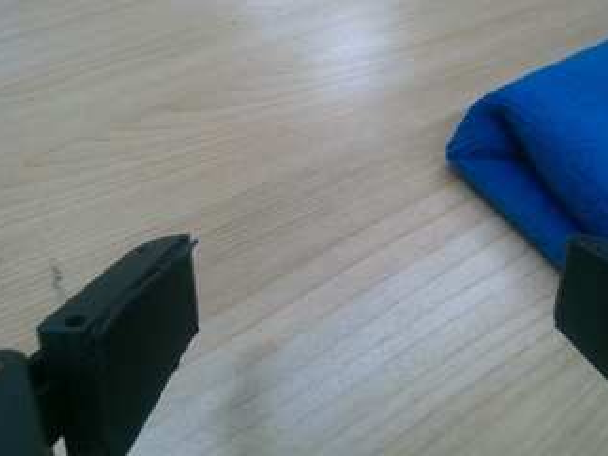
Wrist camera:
Q1. Taking depth into account, what's the distance between the point at (479, 82) and the point at (534, 405), in centimetres? Return JSON.
A1. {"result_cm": 14.9}

Q2. Compare the depth of the point at (143, 371) and the point at (534, 405); which is closer to the camera? Return JSON.
A2. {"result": "point at (143, 371)"}

Q3. distance from camera to the point at (479, 82), in centimetres? Return JSON.
A3. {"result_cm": 19.8}

Q4. closer to camera: the point at (48, 120) or the point at (19, 329)? Return JSON.
A4. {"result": "point at (19, 329)"}

Q5. How far is the point at (350, 369) from where the picture was taken, in centimetres? Return JSON.
A5. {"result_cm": 12.8}

Q6. How far away does the point at (388, 308) sit from the point where this was shot, in centimetres? Return JSON.
A6. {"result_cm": 13.8}

